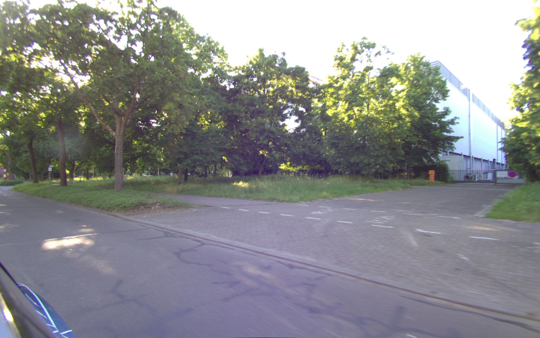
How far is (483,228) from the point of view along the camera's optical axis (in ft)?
21.1

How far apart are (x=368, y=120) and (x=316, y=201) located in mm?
11212

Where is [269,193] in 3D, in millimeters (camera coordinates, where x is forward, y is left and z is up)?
(14907, -219, -1319)

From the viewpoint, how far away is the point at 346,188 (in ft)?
56.4

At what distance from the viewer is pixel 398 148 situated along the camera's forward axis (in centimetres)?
2239

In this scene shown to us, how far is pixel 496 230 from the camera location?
20.3 feet

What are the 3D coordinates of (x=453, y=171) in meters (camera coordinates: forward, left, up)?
(31.69, -21.24, -0.43)

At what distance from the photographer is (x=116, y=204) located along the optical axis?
11618 millimetres

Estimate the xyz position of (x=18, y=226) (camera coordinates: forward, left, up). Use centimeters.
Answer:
(838, 738, -170)

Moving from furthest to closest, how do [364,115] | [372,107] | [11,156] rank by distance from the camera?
1. [11,156]
2. [372,107]
3. [364,115]

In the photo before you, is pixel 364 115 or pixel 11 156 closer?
pixel 364 115

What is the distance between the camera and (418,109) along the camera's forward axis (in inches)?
993

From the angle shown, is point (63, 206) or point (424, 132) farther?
point (424, 132)

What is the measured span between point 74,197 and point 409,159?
25893mm

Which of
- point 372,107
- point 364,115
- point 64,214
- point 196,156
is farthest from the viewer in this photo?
point 372,107

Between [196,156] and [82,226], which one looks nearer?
[82,226]

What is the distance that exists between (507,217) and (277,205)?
711 cm

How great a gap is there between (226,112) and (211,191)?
6.46 m

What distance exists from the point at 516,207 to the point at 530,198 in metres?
2.19

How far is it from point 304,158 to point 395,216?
13.1 m

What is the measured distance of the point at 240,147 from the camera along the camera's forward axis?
19768 millimetres

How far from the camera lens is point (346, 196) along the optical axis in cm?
1474

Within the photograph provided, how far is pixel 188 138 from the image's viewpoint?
19824mm
